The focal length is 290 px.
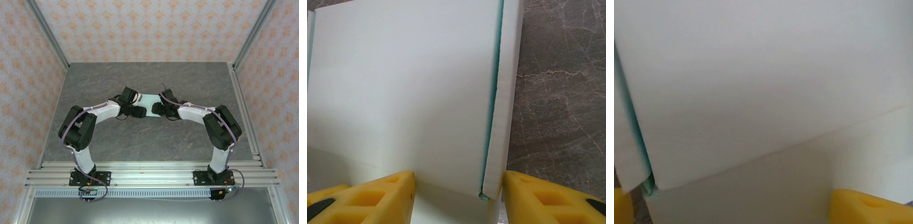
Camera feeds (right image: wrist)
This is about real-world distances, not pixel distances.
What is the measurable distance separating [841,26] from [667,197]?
69mm

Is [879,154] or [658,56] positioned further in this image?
[879,154]

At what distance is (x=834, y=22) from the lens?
86 mm

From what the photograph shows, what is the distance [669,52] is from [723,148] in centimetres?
2.9

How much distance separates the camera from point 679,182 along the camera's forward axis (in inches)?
2.93

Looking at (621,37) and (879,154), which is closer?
(621,37)

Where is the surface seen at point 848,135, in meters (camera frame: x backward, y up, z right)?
(-0.092, -0.007, 0.026)

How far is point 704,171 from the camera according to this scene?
0.076m

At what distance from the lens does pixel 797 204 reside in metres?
0.091

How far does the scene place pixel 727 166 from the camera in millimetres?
79

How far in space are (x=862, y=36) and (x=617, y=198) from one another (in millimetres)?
88

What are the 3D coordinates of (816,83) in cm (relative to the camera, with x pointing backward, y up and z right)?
(-8.6, 0.8, 1.5)

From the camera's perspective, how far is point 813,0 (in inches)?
3.28

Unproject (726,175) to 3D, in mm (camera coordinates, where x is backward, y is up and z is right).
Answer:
(-79, -17, -10)

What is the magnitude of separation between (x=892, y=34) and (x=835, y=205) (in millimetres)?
56

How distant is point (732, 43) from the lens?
0.075 metres

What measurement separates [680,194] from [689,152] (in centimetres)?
1.2

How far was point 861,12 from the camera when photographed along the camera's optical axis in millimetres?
89

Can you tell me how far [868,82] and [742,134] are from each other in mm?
43

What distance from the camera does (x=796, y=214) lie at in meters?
0.092
